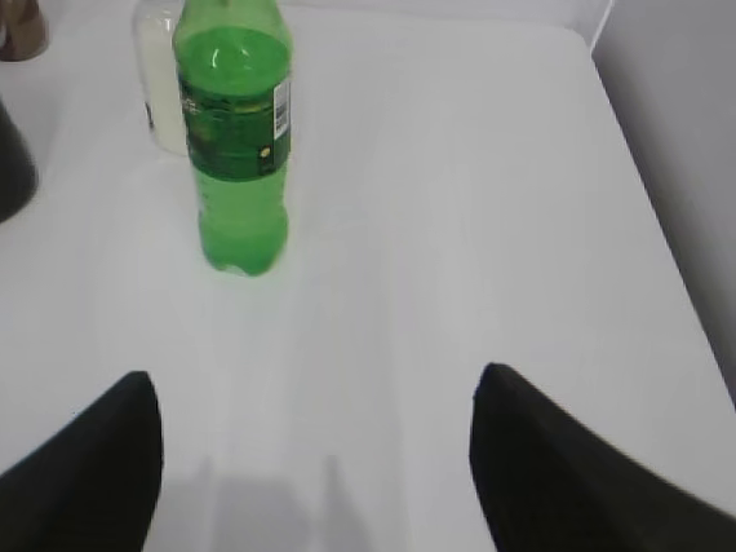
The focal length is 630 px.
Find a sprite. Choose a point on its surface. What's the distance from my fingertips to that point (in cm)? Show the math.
Where the fingertips would meet: pixel (319, 419), depth ≈ 12.1 cm
Sprite: pixel (234, 136), depth ≈ 32.2 cm
Ahead = object depth - fingertip depth = 32.2 - 12.1 = 20.1 cm
Right of the fingertips ≈ -4.5 cm
Down from the fingertips ≈ -10.2 cm
Straight-line distance = √(ahead² + right² + down²) = √(20.1² + (-4.5)² + (-10.2)²) = 23.0 cm
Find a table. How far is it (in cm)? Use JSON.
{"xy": [452, 194], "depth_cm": 47.1}
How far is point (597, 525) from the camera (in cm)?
7.2
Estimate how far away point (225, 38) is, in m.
0.295
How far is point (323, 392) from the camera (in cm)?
36.5
